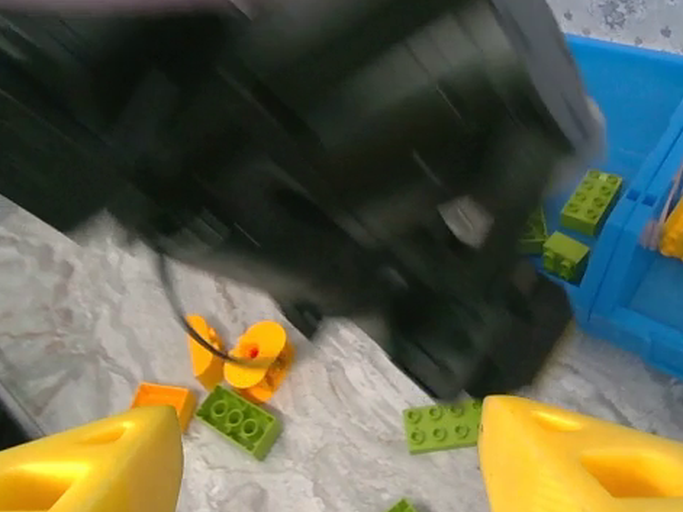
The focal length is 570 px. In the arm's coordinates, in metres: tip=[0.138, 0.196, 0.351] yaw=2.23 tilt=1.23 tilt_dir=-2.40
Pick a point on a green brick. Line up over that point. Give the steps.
Green brick: at (237, 419)
Where the gripper would land: below the image
Error right in the image ≈ -0.149 m
Error up in the image ≈ 0.162 m
Image right, in the arm's axes = (cos(yaw), sin(yaw)) = (cos(2.23), sin(2.23)) = (-0.612, 0.790)
Image up, in the arm's axes = (-sin(yaw), cos(yaw)) = (-0.790, -0.612)
Move = error right × image right + error up × image up = -0.149 × (-0.612, 0.790) + 0.162 × (-0.790, -0.612) = (-0.037, -0.217) m
New position = tip + move = (0.138, 0.196) + (-0.037, -0.217) = (0.101, -0.021) m
Length of the move = √((-0.037)² + (-0.217)²) = 0.220 m
Lined up before moving (within 0.02 m)? 0.220 ≥ 0.02, so no
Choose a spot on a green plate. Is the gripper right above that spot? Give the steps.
Green plate: at (443, 422)
Where the gripper would land: below the image
Error right in the image ≈ 0.012 m
Error up in the image ≈ 0.143 m
Image right, in the arm's axes = (cos(yaw), sin(yaw)) = (cos(2.23), sin(2.23)) = (-0.612, 0.790)
Image up, in the arm's axes = (-sin(yaw), cos(yaw)) = (-0.790, -0.612)
Move = error right × image right + error up × image up = 0.012 × (-0.612, 0.790) + 0.143 × (-0.790, -0.612) = (-0.120, -0.078) m
New position = tip + move = (0.138, 0.196) + (-0.120, -0.078) = (0.018, 0.118) m
Length of the move = √((-0.120)² + (-0.078)²) = 0.143 m
Lined up (within 0.02 m)? 0.143 ≥ 0.02, so no
